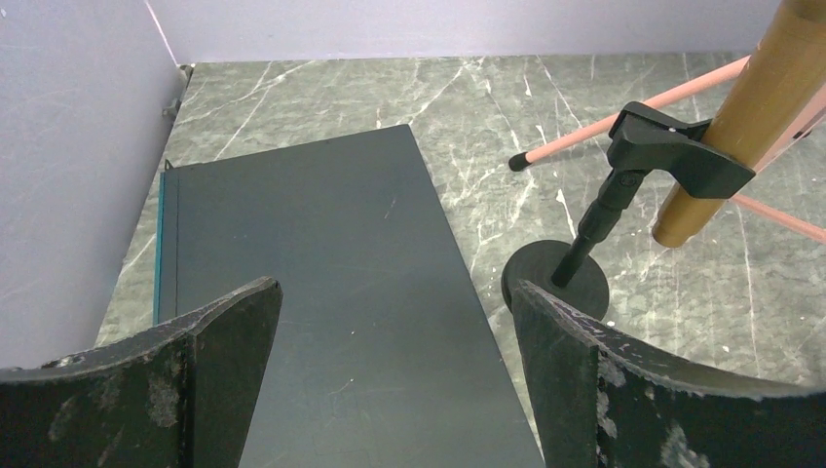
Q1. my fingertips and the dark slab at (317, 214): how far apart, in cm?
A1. about 30.7 centimetres

